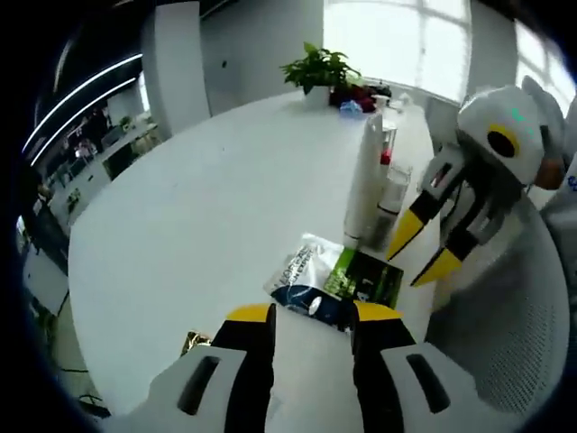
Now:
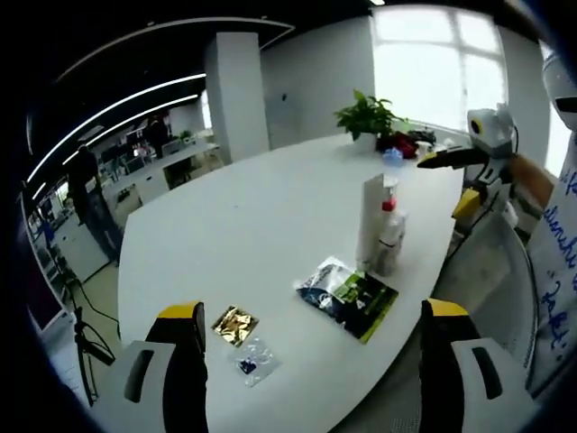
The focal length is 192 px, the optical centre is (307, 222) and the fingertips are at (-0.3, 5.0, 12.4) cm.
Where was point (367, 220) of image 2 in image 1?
[364, 177]
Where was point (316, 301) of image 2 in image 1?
[304, 306]
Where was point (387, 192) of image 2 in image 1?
[383, 139]
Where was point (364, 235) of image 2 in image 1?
[359, 199]
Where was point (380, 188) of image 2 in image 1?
[379, 133]
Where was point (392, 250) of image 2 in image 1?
[395, 218]
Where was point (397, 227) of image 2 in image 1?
[402, 187]
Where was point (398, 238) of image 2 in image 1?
[401, 202]
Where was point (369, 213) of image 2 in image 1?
[367, 167]
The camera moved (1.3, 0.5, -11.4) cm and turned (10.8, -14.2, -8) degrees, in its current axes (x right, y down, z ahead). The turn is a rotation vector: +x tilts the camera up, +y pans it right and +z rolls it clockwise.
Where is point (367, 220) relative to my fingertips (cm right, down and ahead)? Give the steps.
Match in image 1: (364, 177)
Lens distortion: small
Without the rotation = (364, 177) rotated by (-10.8, 14.2, 8) degrees = (423, 224)
Disparity in x = 423 - 367 = 56 px
Pixels from centre = 423 - 307 = 116 px
Depth = (focal length * move right - pixels from centre * move ahead) / disparity = (192 * 1.3 - 116 * (-11.4)) / 56 = (249.6 - (-1322.4)) / 56 = 1572 / 56 = 28.1 cm
Right of the camera ≈ 9.0 cm
Down from the camera ≈ -0.3 cm
From the fingertips = (right, down, depth) - fingertips = (9.0, -0.3, 28.1) - (-0.3, 5.0, 12.4) = (9.3, -5.3, 15.7) cm
Would closing now pinch that exact spot? no
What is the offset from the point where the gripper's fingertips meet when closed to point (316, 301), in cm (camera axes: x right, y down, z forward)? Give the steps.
Match in image 1: (304, 306)
Lens distortion: small
Without the rotation = (304, 306) rotated by (-10.8, 14.2, 8) degrees = (339, 358)
Disparity in y = 358 - 301 = 57 px
Pixels from centre = 358 - 222 = 136 px
Depth = (focal length * move down - pixels from centre * move ahead) / disparity = (192 * 0.5 - 136 * (-11.4)) / 57 = (96 - (-1550.4)) / 57 = 1646.4 / 57 = 28.9 cm
Right of the camera ≈ 1.5 cm
Down from the camera ≈ 12.7 cm
From the fingertips = (right, down, depth) - fingertips = (1.5, 12.7, 28.9) - (-0.3, 5.0, 12.4) = (1.8, 7.7, 16.5) cm
Would closing now pinch that exact spot? no
